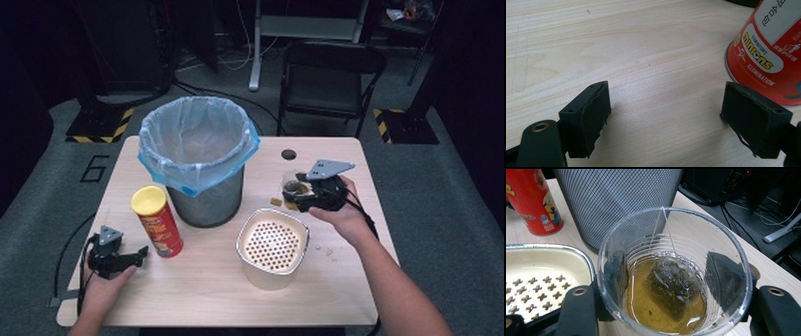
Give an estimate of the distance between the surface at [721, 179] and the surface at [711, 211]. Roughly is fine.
About 0.32 m, straight-line.
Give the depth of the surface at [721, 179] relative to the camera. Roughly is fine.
It's 1.48 m away.
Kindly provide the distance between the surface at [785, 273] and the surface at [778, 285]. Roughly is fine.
0.05 m or so.
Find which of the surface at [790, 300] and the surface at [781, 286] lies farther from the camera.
The surface at [781, 286] is further.
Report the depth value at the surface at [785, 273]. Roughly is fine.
It's roughly 0.34 m from the lens.
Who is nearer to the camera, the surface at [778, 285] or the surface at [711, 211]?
Pretty sure it's the surface at [778, 285].
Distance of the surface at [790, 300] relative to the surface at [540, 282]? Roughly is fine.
About 0.19 m.
